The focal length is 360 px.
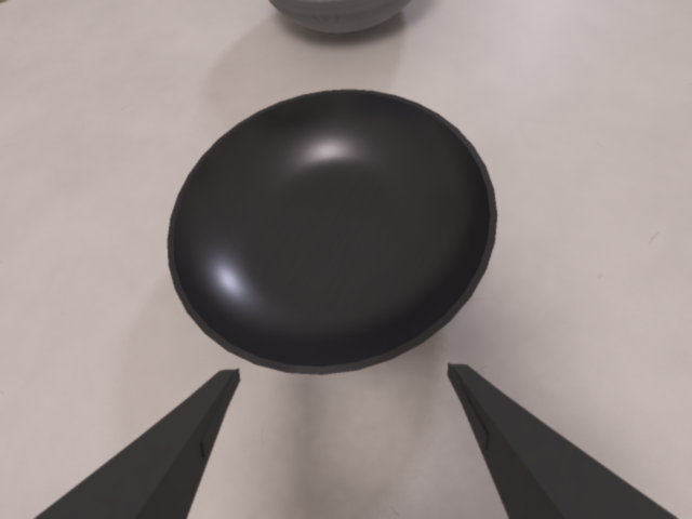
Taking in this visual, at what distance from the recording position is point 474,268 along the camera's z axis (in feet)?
0.483

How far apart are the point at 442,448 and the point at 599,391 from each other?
0.227ft

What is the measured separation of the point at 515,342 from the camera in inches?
6.32

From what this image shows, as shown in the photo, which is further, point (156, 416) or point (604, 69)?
point (604, 69)

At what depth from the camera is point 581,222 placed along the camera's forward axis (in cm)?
18.2

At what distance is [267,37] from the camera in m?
0.283

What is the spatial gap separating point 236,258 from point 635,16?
30.5cm

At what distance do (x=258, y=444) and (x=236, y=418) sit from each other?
1.6 cm

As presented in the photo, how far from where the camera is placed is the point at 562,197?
189mm

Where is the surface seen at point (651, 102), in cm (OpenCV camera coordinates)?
(17.8, -9.2, 20.8)

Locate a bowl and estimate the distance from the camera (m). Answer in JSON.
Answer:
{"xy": [332, 231], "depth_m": 0.193}

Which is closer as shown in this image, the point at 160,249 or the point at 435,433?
the point at 435,433

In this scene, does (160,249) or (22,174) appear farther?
(22,174)

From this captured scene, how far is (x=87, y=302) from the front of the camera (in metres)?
0.198

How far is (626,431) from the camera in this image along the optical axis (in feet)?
0.462

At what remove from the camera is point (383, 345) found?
0.144m

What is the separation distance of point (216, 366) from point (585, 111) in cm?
25.0

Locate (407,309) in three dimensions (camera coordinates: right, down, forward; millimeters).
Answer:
(27, 22, 160)
